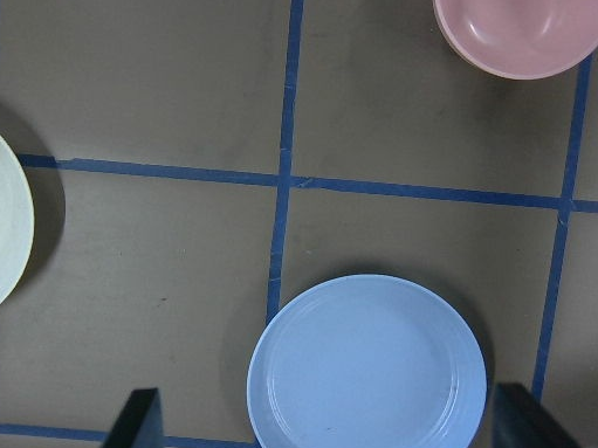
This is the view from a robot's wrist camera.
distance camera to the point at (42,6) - 427 millimeters
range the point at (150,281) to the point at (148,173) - 93 millimeters
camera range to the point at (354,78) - 444 millimeters
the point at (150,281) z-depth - 466 millimeters
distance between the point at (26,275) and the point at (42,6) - 224 millimeters
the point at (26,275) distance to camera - 462 millimeters
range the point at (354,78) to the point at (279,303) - 200 millimeters
